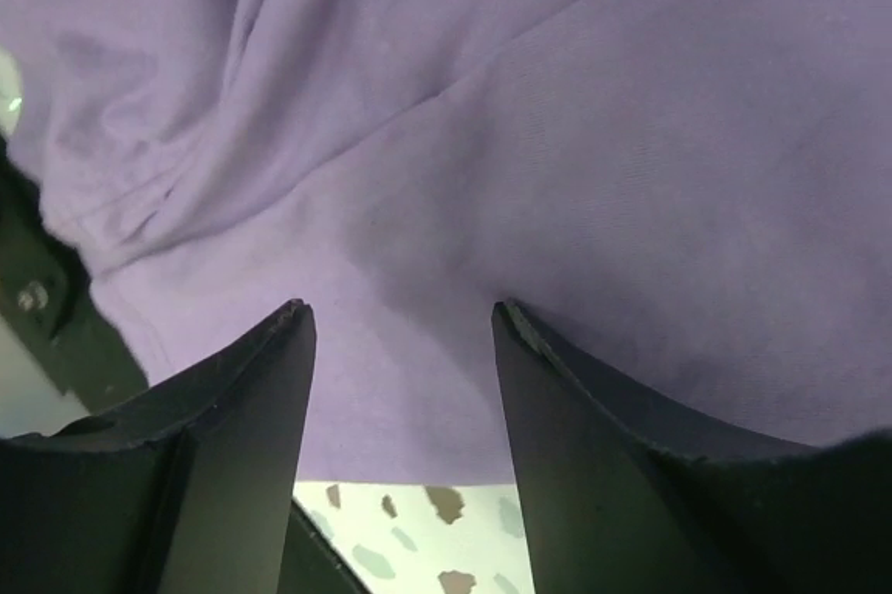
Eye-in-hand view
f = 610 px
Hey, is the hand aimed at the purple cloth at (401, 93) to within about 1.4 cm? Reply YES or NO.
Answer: NO
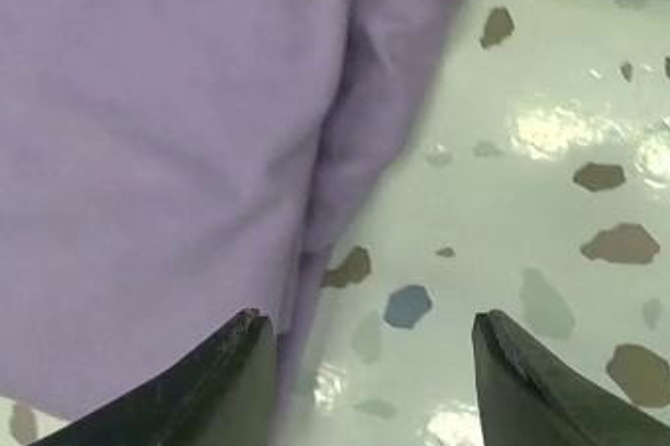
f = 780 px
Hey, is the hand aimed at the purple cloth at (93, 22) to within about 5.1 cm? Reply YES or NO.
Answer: NO
